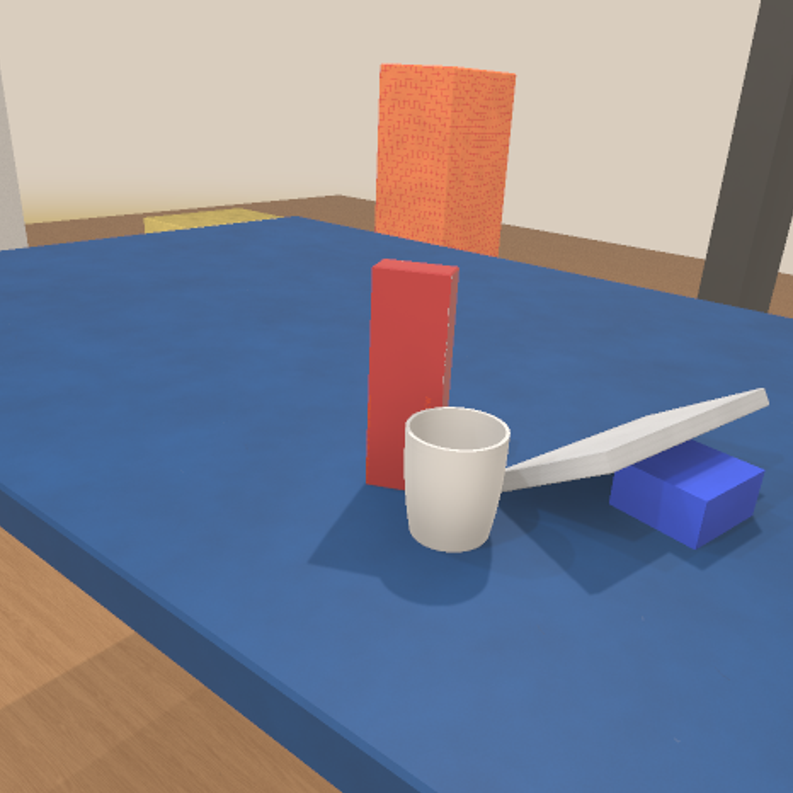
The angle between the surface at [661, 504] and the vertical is 0°.
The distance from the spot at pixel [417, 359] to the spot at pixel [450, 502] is 0.075 m.
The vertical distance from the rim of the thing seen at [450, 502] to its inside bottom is 0.047 m.
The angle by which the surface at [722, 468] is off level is 0°.
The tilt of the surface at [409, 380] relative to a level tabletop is 90°.
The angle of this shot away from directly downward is 67°.
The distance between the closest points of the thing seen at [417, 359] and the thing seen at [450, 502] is 0.007 m.
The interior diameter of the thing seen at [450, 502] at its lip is 0.044 m.
